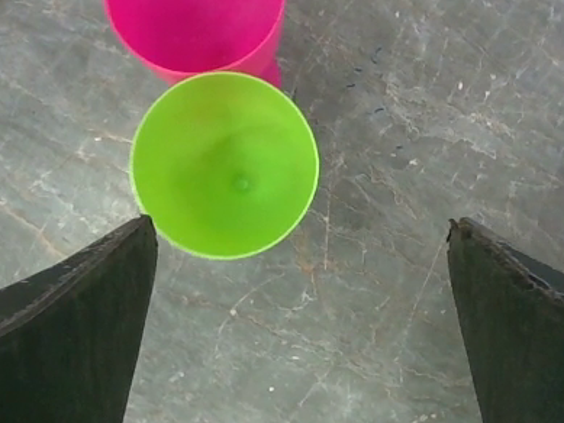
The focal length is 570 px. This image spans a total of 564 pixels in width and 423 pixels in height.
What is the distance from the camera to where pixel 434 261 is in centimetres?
41.3

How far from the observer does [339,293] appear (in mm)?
412

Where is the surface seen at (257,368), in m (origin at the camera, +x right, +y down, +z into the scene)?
(-0.017, 0.111, 0.410)

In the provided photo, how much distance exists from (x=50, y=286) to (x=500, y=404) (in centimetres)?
8.8

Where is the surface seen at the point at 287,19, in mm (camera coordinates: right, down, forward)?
(5, -146, 421)

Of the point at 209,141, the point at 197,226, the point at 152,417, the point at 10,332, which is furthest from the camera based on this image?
the point at 152,417

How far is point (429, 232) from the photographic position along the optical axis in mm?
414

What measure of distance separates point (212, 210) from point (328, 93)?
0.15m

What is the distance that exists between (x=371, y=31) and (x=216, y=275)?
0.709 ft

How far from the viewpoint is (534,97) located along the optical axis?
16.43 inches

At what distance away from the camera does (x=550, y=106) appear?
417 millimetres

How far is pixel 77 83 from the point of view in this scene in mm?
419

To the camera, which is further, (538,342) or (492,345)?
(492,345)

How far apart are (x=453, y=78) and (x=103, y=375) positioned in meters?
0.37

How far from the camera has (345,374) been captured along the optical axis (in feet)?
1.34

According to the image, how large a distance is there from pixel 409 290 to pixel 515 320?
31.5 centimetres

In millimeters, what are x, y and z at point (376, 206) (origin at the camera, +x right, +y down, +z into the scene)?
(69, -4, 415)

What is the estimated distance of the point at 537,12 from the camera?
1.378ft

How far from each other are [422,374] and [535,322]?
335 millimetres

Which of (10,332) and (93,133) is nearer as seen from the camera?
(10,332)

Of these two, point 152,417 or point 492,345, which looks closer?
point 492,345

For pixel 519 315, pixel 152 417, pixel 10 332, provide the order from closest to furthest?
pixel 10 332
pixel 519 315
pixel 152 417

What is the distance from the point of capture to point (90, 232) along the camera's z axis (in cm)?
41.5
